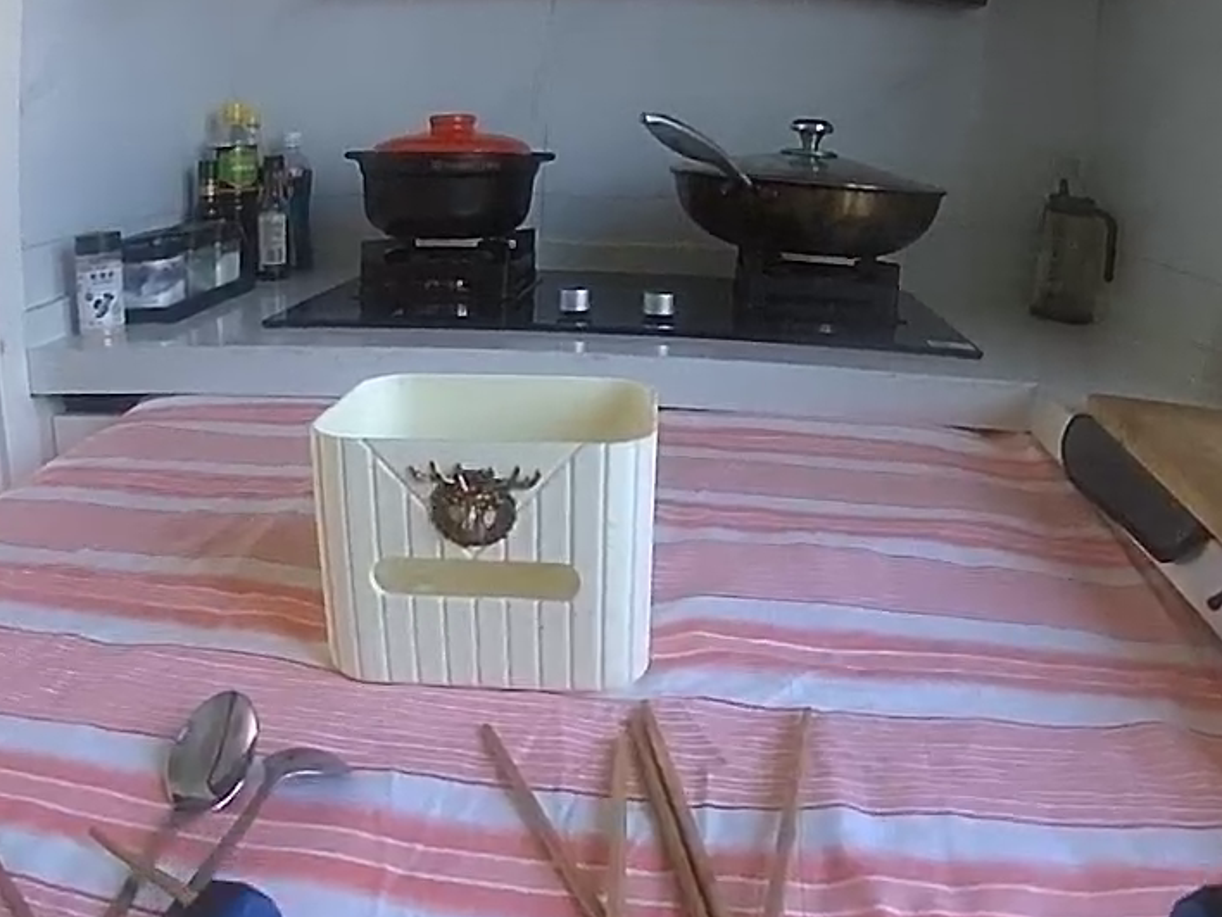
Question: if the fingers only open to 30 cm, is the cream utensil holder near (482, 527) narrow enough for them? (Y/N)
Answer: Y

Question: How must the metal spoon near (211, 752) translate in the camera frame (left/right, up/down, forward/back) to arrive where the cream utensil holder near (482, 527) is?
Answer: Right: 10.9 cm, up: 9.6 cm and forward: 6.0 cm

